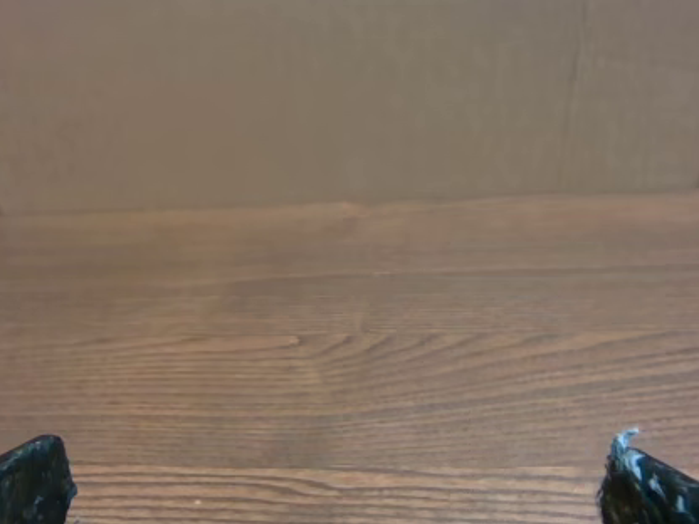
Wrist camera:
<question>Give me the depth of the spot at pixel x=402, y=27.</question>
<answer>around 0.542 meters</answer>
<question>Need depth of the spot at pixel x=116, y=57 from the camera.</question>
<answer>around 0.577 meters</answer>
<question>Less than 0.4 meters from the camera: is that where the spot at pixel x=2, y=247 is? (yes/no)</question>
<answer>no</answer>
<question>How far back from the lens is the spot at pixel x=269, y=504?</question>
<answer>around 0.282 meters</answer>
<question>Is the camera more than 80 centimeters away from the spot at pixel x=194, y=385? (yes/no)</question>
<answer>no</answer>
